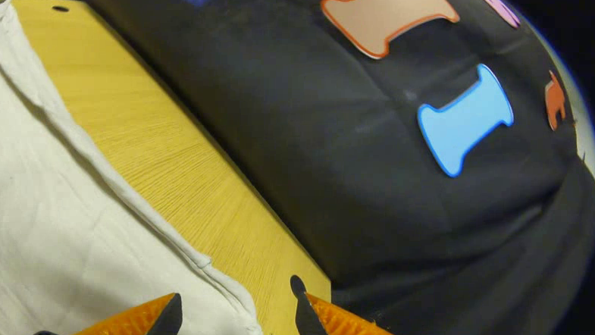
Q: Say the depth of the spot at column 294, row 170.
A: Its depth is about 47.5 cm.
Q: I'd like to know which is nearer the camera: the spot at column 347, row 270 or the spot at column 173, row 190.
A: I'd say the spot at column 173, row 190.
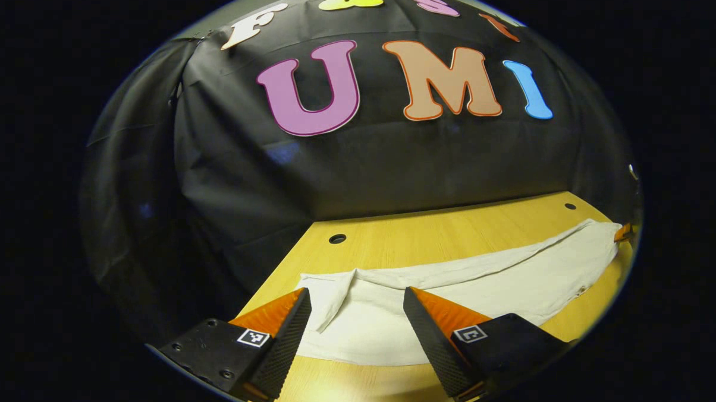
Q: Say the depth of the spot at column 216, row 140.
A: Its depth is about 47.0 cm.
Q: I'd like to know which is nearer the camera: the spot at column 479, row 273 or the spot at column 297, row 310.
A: I'd say the spot at column 297, row 310.
